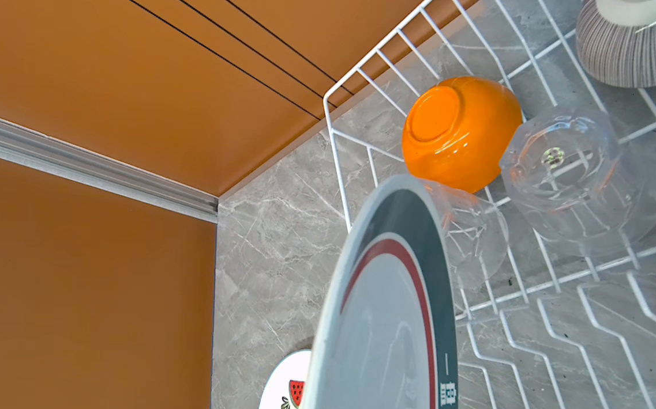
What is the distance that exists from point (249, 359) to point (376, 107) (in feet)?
1.34

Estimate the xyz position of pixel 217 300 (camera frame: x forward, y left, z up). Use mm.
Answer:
(714, 212, -174)

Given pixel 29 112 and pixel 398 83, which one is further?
pixel 29 112

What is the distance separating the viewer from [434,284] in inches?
7.00

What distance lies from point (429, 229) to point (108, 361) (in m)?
0.64

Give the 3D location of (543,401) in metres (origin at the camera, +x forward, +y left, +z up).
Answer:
(0.321, -0.176, -0.153)

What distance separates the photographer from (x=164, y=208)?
784 millimetres

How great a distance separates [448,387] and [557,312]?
195 mm

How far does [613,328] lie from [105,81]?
0.65m

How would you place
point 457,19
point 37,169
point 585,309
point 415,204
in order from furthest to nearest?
1. point 37,169
2. point 457,19
3. point 585,309
4. point 415,204

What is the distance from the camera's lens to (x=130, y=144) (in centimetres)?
68.0

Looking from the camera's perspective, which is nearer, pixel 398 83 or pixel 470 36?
pixel 470 36

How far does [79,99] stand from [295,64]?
0.33m

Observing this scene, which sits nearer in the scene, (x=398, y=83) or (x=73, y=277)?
(x=398, y=83)

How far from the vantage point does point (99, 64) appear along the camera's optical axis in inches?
20.89

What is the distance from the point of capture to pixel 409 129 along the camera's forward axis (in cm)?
39.4

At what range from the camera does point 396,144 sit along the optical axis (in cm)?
51.3

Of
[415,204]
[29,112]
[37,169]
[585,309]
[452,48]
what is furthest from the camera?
[37,169]

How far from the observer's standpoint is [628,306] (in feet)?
1.00

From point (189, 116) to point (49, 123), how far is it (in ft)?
0.75

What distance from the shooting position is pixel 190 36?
511 millimetres

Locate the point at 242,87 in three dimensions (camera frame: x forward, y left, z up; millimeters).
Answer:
(593, 132, 162)

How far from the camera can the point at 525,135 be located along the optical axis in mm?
278
